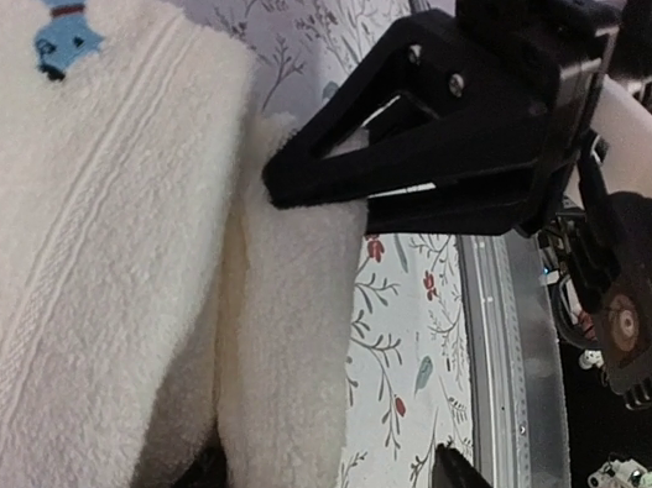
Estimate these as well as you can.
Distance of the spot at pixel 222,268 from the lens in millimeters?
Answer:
I'd estimate 111 mm.
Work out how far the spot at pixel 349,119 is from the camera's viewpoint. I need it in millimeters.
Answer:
Approximately 129 mm.
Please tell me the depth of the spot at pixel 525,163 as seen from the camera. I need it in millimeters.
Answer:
Its depth is about 110 mm.
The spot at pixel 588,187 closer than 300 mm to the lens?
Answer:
yep
